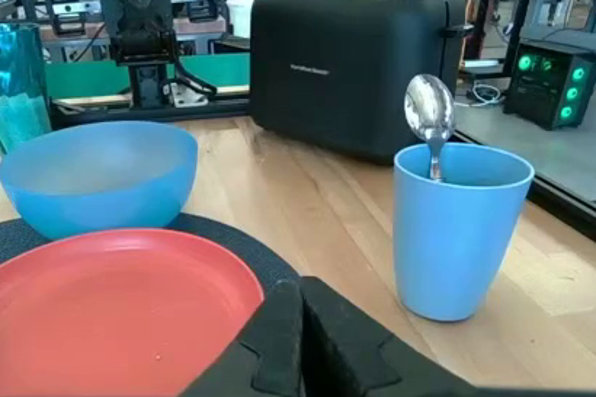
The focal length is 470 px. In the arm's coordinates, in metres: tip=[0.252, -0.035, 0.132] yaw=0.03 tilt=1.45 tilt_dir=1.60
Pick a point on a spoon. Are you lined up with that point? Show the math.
Spoon: pixel (429, 114)
Going straight down, the gripper lands: below the image
Gap right in the image ≈ 0.117 m
Gap up in the image ≈ 0.232 m
Image right, in the arm's axes = (cos(yaw), sin(yaw)) = (cos(0.03), sin(0.03)) = (1.000, 0.030)
Image up, in the arm's axes = (-sin(yaw), cos(yaw)) = (-0.030, 1.000)
Move = gap right * image right + gap up * image up = 0.117 * (1.000, 0.030) + 0.232 * (-0.030, 1.000) = (0.110, 0.236) m
Target = tip + move = (0.252, -0.035) + (0.110, 0.236) = (0.362, 0.201) m
Distance to move = sqrt(0.110^2 + 0.236^2) = 0.260 m
Lined up (within 0.02 m)? 0.260 >= 0.02, so no
